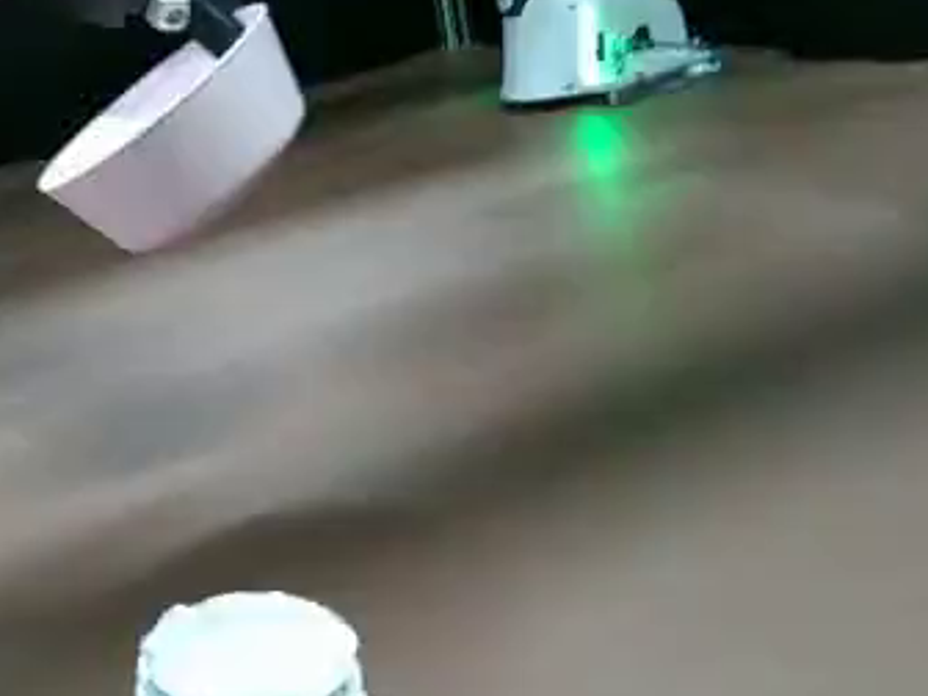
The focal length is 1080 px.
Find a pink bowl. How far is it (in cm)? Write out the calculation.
Position in the image: (178, 147)
Endpoints: (89, 222), (286, 57)
Apparent size = √((286 - 89)² + (222 - 57)²) = 257 px
Physical size ≈ 11.3 cm
Distance from the camera = focal length × physical size / apparent size = 1080 × 11.3 / 257 = 47.5 cm
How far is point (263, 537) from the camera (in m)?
0.430
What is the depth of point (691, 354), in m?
0.496
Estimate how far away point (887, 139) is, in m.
0.738
